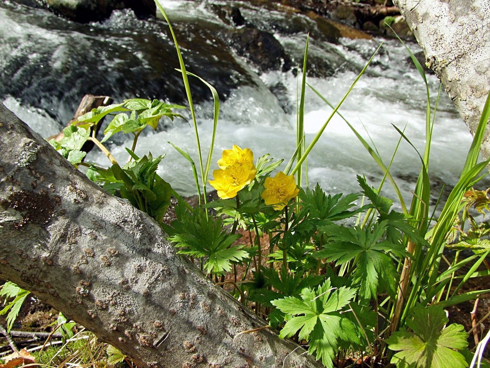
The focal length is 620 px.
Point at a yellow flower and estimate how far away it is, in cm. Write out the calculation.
Location: (232, 179)
Edges: (214, 188), (254, 167)
Size in pixels = sqrt((254 - 214)^2 + (188 - 167)^2) = 45 px
True size ≈ 4.8 cm
Distance from the camera = focal length * true size / size in pixels = 620 * 4.8 / 45 = 66.1 cm
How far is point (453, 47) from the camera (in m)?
0.780
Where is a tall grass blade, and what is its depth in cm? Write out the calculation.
Location: (302, 118)
Edges: (297, 184), (307, 35)
Size in pixels = sqrt((307 - 297)^2 + (184 - 35)^2) = 149 px
True size ≈ 19.2 cm
Distance from the camera = focal length * true size / size in pixels = 620 * 19.2 / 149 = 79.9 cm
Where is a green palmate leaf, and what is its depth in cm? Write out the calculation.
Location: (366, 256)
Edges: (324, 226), (395, 284)
Size in pixels = sqrt((395 - 324)^2 + (284 - 226)^2) = 92 px
True size ≈ 9.8 cm
Distance from the camera = focal length * true size / size in pixels = 620 * 9.8 / 92 = 66.0 cm
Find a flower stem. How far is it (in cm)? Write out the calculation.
Location: (284, 245)
Edges: (286, 205), (286, 269)
Size in pixels = 269 - 205 = 64 px
True size ≈ 7.4 cm
Distance from the camera = focal length * true size / size in pixels = 620 * 7.4 / 64 = 71.7 cm
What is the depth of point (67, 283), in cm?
61.4
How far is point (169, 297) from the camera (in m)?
0.639
